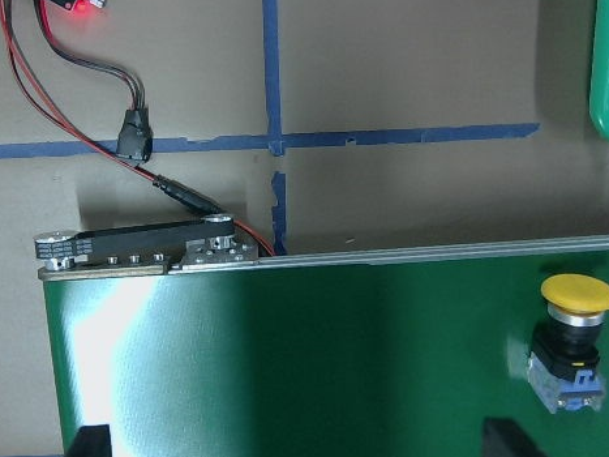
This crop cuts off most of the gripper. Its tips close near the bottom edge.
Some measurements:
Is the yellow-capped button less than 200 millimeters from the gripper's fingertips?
nope

